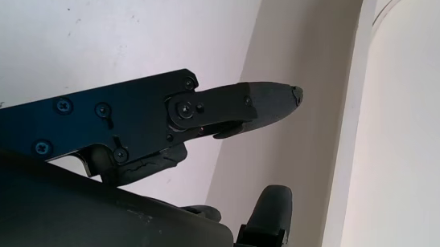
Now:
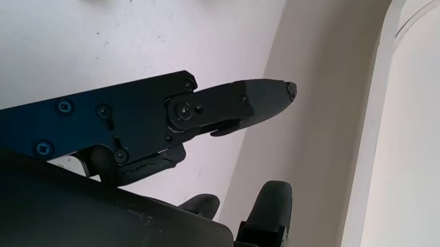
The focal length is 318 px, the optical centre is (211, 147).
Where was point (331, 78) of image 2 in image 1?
[311, 62]
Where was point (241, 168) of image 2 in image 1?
[224, 152]
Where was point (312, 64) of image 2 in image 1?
[292, 49]
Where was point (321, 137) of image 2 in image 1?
[302, 120]
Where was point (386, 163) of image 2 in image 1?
[365, 144]
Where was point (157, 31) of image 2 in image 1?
[131, 11]
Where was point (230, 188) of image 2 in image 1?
[213, 171]
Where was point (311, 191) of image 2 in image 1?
[293, 172]
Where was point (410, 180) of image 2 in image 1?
[388, 159]
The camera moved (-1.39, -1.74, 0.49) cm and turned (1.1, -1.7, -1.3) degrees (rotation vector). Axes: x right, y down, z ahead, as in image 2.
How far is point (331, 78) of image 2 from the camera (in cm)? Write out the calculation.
Same point in image 1: (311, 62)
Lens distortion: small
With the camera's turn undone = (311, 62) rotated by (-1.1, 1.7, 1.3) degrees = (323, 70)
Parallax in x = 323 - 331 = -8 px, too small to triangulate
Estimated depth: about 61.6 cm
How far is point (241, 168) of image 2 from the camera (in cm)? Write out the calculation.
Same point in image 1: (224, 152)
Lens distortion: small
With the camera's turn undone = (224, 152) rotated by (-1.1, 1.7, 1.3) degrees = (233, 159)
Parallax in y = 159 - 168 = -9 px, too small to triangulate
Estimated depth: about 57.5 cm
